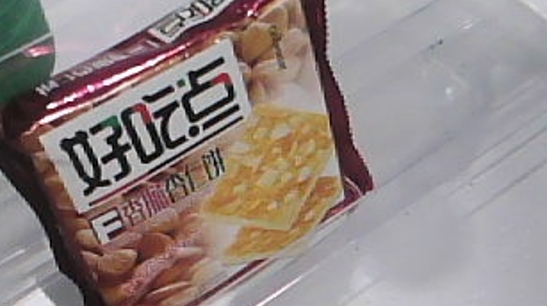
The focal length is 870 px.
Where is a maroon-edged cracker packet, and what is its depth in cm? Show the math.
Location: (182, 159)
Edges: (49, 237), (333, 78)
Size in the image = sqrt((333 - 49)**2 + (237 - 78)**2) = 325 px
Real size ~ 13.5 cm
Distance = focal length * real size / size in the image = 870 * 13.5 / 325 = 36.1 cm
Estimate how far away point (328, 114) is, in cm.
37.4
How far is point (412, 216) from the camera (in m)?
0.430
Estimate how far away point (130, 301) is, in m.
0.355
